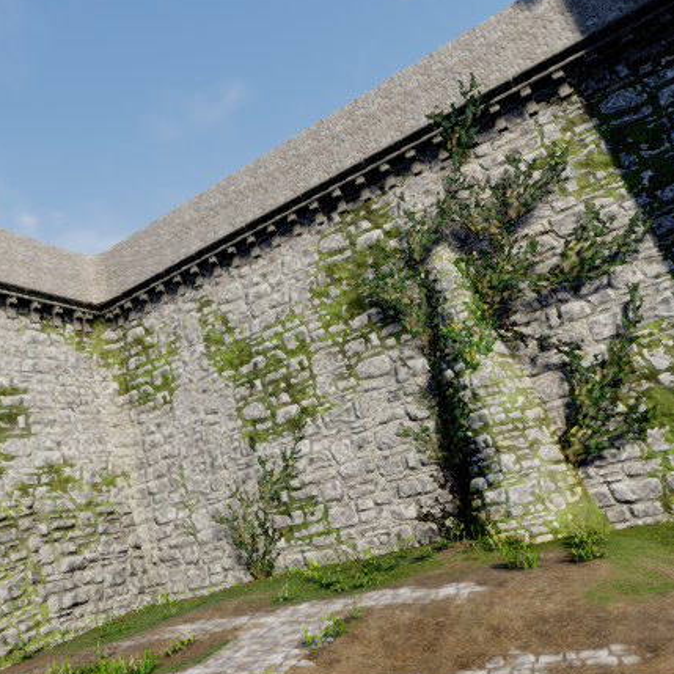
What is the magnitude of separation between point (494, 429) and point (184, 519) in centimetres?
1279

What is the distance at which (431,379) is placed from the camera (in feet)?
54.5

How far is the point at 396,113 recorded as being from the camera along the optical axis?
18053 millimetres

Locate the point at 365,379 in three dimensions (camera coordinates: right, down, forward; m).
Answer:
(0.96, 1.48, 17.58)

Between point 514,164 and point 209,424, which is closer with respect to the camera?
point 514,164

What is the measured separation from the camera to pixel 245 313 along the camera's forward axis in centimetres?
2016

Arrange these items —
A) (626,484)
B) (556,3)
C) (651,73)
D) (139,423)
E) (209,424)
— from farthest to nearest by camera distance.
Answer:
(139,423)
(209,424)
(556,3)
(651,73)
(626,484)

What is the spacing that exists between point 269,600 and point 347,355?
26.7 ft

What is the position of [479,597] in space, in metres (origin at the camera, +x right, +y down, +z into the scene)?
(2.84, 5.21, 10.09)

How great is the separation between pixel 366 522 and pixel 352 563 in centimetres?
135

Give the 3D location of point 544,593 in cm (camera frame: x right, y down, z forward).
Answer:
(397, 492, 977)

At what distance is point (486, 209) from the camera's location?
16299mm

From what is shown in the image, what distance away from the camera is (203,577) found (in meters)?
19.2

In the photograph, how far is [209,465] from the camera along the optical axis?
779 inches

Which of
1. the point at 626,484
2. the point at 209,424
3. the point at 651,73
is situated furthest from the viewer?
the point at 209,424

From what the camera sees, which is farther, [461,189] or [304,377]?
[304,377]

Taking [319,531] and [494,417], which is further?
[319,531]

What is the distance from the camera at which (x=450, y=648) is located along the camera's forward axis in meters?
8.90

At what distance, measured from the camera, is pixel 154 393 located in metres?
21.6

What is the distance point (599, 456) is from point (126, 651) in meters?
13.5

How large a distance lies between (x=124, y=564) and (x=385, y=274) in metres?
14.9

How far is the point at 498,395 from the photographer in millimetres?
14679

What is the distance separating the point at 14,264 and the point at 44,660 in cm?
1442
